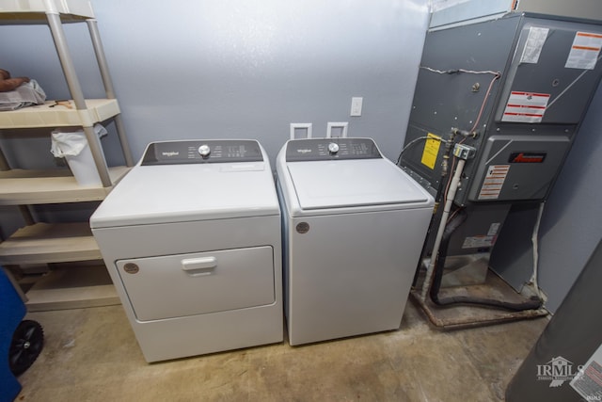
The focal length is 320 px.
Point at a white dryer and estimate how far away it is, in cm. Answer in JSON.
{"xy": [196, 248], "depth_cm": 142.8}
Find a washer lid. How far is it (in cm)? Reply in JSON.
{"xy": [353, 184], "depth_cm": 161.9}
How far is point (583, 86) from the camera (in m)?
1.539
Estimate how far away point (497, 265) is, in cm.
242.7
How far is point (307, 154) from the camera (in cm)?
189.7
